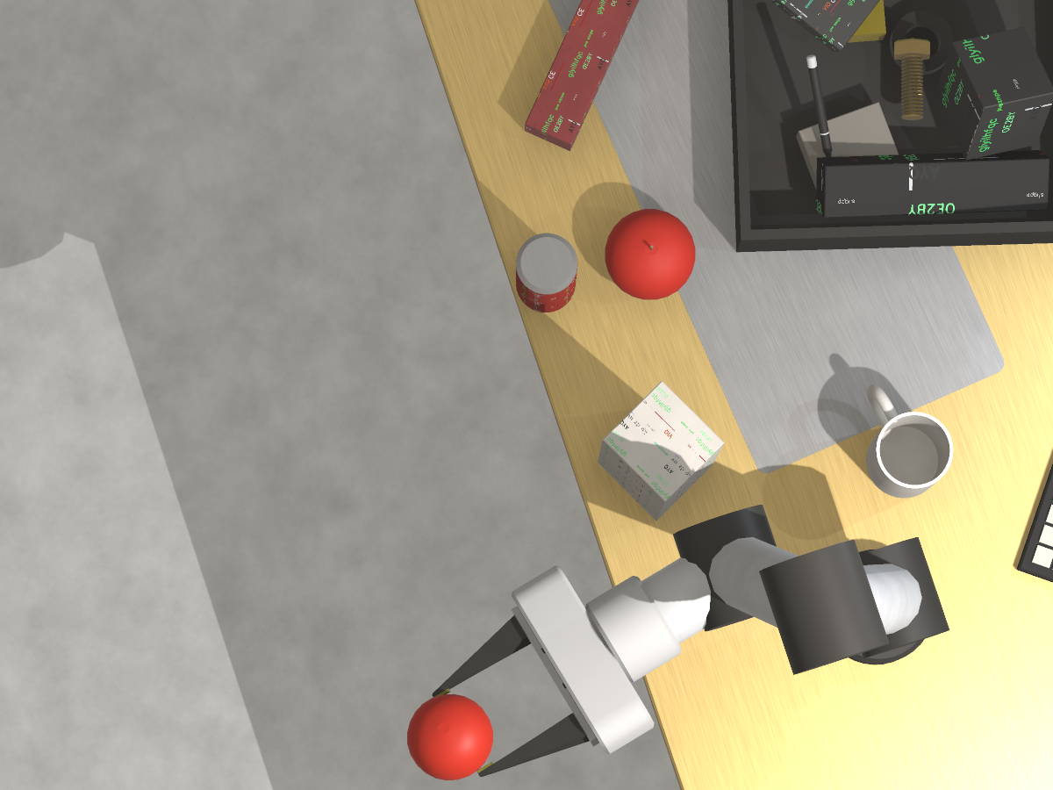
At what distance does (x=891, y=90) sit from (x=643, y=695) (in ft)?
3.499

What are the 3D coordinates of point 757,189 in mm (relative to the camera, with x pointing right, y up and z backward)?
(206, 183, -3679)

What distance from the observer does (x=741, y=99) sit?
3.614 metres

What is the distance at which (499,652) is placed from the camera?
3332 mm

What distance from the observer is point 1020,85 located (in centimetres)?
357.6

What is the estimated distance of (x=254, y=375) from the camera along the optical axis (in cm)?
458.3

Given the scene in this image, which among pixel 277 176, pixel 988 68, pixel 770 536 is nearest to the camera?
pixel 770 536

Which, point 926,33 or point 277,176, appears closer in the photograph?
point 926,33

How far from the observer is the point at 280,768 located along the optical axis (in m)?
4.537

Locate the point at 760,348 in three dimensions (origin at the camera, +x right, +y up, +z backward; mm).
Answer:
(208, 42, -3667)

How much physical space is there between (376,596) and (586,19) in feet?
3.537

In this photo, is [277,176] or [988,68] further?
[277,176]

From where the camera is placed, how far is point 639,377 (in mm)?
3664

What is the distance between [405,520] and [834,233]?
3.547 feet

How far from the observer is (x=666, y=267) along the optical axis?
3604 millimetres

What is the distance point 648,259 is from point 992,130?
32.0cm

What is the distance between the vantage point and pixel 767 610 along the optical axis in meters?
3.173
